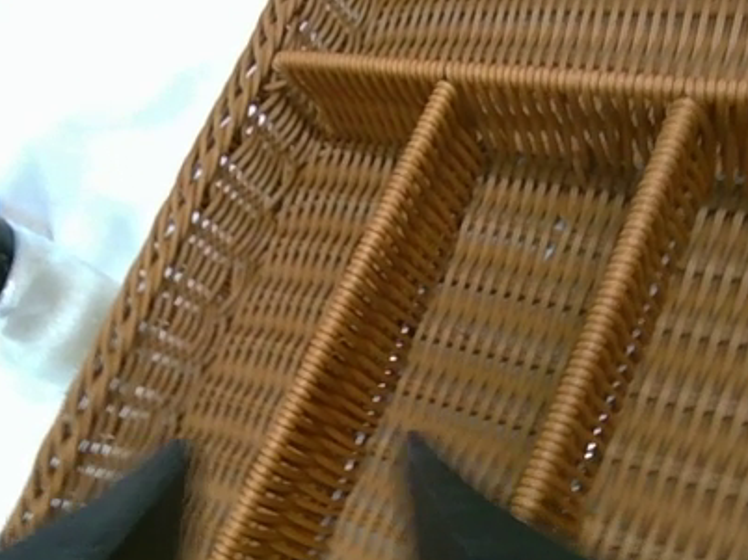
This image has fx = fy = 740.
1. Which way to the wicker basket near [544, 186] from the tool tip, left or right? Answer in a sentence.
Measured against the claw, the wicker basket lies right.
